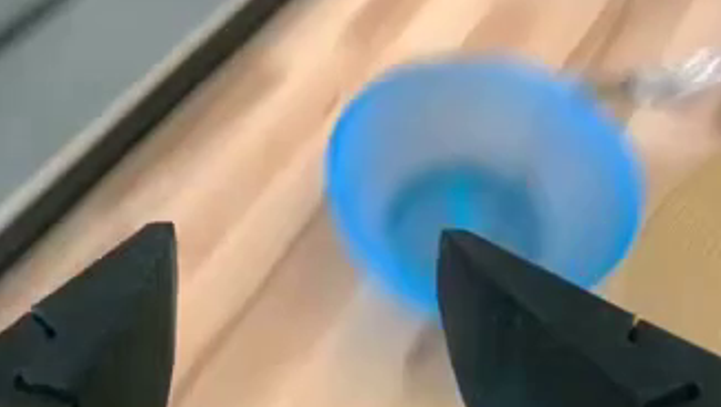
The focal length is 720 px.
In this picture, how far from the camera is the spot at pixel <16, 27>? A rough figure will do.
182 cm

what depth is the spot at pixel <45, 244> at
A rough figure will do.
46 cm

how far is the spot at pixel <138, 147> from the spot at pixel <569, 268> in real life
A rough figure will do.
30 cm

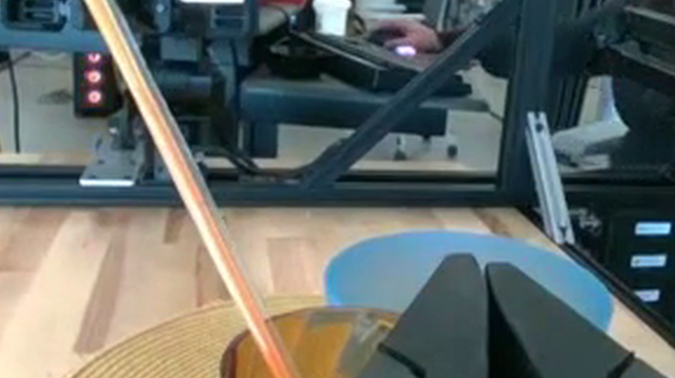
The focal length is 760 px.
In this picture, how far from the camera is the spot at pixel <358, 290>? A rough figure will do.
43 cm

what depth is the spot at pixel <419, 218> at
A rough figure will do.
73 cm

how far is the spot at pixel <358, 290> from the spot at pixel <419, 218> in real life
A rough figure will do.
31 cm

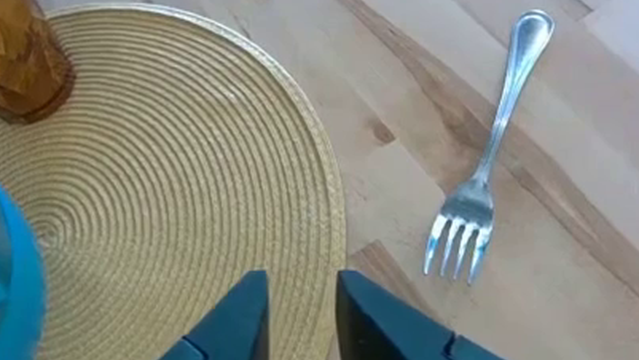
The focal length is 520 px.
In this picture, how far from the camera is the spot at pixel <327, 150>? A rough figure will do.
30 cm

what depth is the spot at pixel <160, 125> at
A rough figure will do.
32 cm

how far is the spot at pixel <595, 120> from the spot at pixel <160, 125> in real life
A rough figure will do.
25 cm

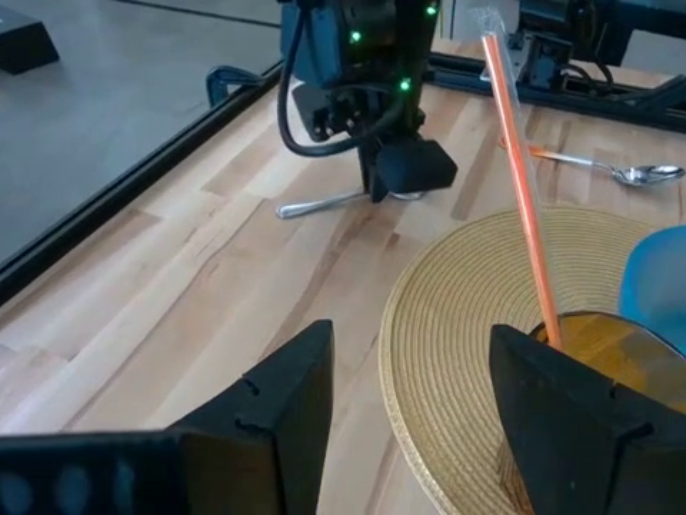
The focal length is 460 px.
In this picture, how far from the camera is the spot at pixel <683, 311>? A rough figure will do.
36 cm

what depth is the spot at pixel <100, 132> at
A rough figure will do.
232 cm

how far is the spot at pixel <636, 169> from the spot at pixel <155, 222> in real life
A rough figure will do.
52 cm

